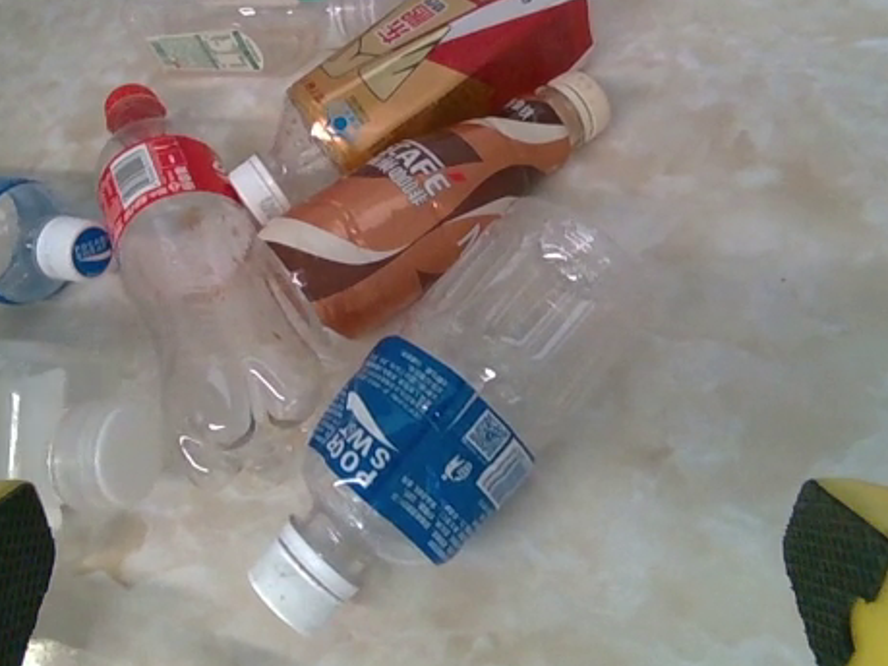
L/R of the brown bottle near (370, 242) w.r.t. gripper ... left
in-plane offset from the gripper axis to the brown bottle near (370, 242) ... left: 1.7 centimeters and down: 5.8 centimeters
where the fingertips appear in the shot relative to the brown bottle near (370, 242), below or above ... below
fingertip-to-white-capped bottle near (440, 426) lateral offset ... right: 0.7 centimeters
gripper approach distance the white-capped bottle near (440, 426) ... 11.8 centimeters
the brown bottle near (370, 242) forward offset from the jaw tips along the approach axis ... 19.1 centimeters
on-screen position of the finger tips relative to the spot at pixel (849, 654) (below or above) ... above
